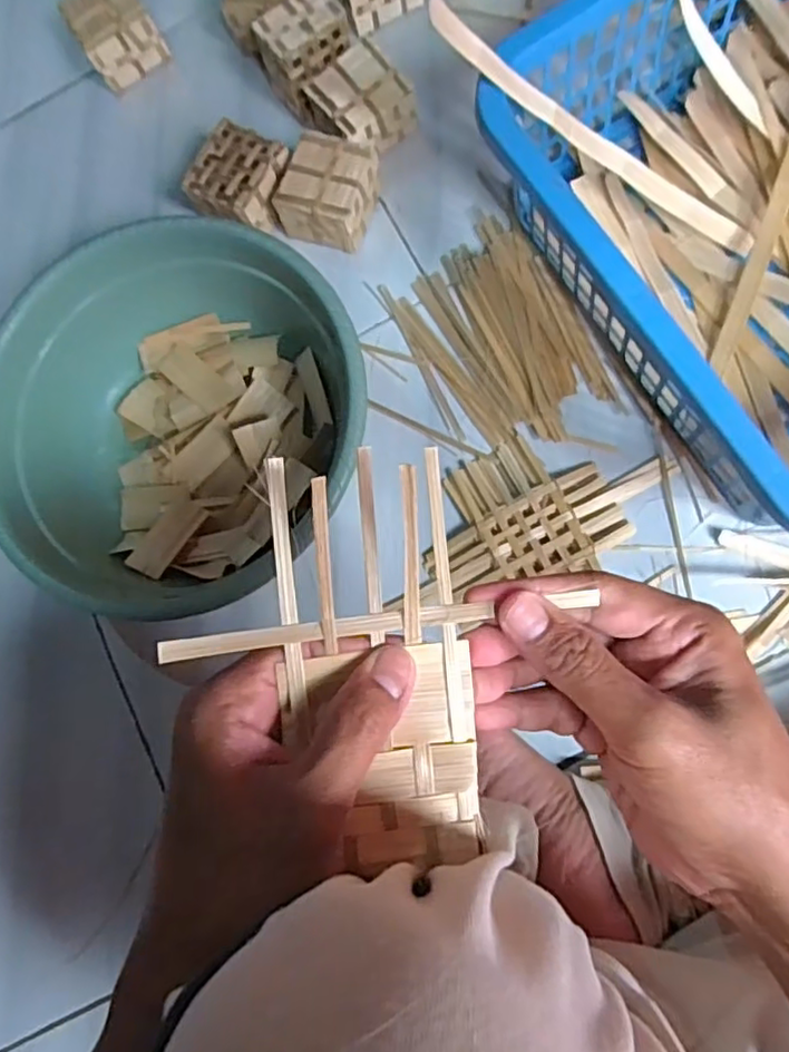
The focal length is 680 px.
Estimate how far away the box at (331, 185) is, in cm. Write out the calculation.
Opposite edges: (340, 139), (310, 243)
Real size ≈ 9.4 cm
Size in pixels = √((340 − 310)² + (243 − 139)²) = 108 px
Depth = focal length × real size ÷ size in pixels = 680 × 9.4 ÷ 108 = 59.2 cm
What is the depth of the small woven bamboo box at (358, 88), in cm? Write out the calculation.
Opposite edges: (330, 64), (396, 144)
Real size ≈ 9.2 cm
Size in pixels = √((396 − 330)² + (144 − 64)²) = 104 px
Depth = focal length × real size ÷ size in pixels = 680 × 9.2 ÷ 104 = 60.2 cm
